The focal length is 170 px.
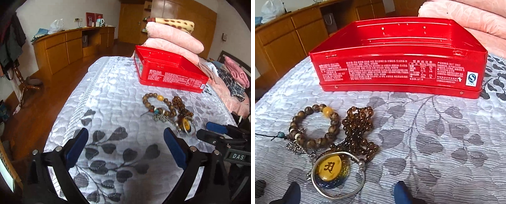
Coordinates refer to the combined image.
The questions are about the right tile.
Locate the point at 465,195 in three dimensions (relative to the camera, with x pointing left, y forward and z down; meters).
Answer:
(-0.076, 0.111, 0.071)

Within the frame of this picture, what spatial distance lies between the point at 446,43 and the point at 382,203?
15.16 inches

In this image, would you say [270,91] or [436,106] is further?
[270,91]

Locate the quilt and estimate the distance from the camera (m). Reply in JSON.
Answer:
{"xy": [456, 172], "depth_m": 0.130}

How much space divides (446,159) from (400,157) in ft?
0.147

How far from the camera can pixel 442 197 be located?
11.3 cm

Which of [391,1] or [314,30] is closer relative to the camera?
[314,30]

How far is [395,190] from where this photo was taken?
10.7 cm

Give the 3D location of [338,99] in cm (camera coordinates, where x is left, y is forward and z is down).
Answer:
(6.0, 23.7, -0.4)

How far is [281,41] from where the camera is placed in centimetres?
130.7

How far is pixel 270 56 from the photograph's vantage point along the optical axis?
1250mm

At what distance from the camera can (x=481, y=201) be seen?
0.104 meters

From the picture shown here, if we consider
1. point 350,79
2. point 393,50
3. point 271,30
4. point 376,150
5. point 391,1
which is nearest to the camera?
point 376,150

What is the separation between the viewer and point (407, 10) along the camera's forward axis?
11.745ft

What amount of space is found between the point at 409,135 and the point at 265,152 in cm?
17.7

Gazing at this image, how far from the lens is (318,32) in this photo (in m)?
1.651

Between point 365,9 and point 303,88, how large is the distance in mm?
2388

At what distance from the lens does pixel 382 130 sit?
181 millimetres
